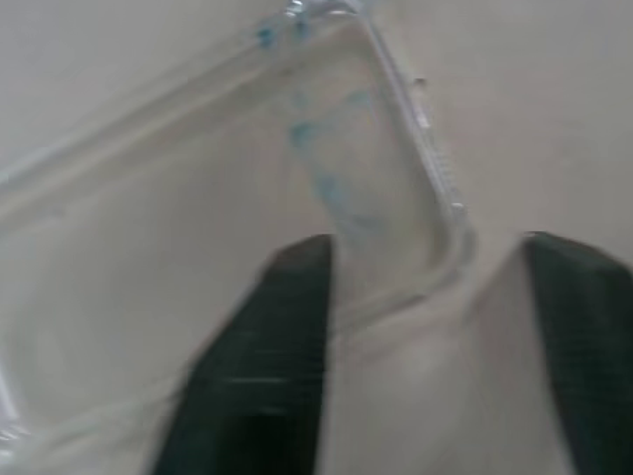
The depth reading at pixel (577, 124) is 92 millimeters.
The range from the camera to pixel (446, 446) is 98 millimeters.
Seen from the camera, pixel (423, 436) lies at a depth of 100 millimeters.
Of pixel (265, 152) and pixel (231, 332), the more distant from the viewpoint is pixel (265, 152).
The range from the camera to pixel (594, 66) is 91 millimeters.
